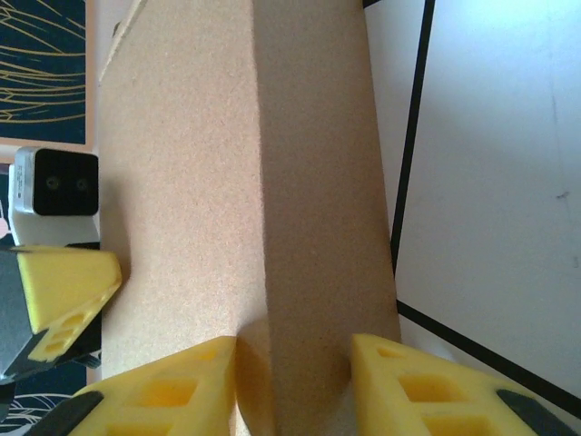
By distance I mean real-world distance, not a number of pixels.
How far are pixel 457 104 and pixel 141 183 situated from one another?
0.125 metres

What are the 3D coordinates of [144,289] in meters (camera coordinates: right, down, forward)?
(-0.060, 0.028, 0.146)

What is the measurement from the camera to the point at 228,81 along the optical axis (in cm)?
9.6

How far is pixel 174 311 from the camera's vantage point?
12.2 cm

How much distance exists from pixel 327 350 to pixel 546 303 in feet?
0.160

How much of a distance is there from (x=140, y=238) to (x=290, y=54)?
101mm

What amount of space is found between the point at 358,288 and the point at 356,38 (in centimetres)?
8.0

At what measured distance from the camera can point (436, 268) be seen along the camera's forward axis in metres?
0.100

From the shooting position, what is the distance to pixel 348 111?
107 millimetres

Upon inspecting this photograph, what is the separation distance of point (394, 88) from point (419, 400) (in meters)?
0.090

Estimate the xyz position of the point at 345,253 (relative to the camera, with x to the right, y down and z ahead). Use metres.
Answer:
(0.015, 0.009, 0.097)

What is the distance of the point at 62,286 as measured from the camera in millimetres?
150

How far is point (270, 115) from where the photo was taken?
8.7 cm

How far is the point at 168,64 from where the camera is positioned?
132mm

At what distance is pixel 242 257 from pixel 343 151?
42mm

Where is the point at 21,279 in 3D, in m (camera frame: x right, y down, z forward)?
(-0.111, 0.024, 0.146)

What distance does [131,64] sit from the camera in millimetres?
170

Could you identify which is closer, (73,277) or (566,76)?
(566,76)

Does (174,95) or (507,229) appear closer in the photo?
(507,229)

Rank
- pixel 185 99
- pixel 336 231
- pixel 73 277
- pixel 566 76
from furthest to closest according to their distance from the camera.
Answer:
pixel 73 277 → pixel 185 99 → pixel 336 231 → pixel 566 76

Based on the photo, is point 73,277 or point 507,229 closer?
point 507,229

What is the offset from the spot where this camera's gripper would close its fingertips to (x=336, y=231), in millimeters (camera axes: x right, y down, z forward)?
(10, -32, 3)

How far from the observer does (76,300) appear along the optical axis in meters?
0.152

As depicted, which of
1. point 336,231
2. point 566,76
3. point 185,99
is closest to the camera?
point 566,76

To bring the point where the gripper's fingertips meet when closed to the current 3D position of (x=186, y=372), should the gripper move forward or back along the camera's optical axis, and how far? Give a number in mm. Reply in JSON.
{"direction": "back", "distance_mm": 22}

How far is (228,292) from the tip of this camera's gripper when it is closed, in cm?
2.4

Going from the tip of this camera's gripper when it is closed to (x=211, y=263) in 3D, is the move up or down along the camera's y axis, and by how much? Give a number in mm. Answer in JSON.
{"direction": "up", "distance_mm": 23}
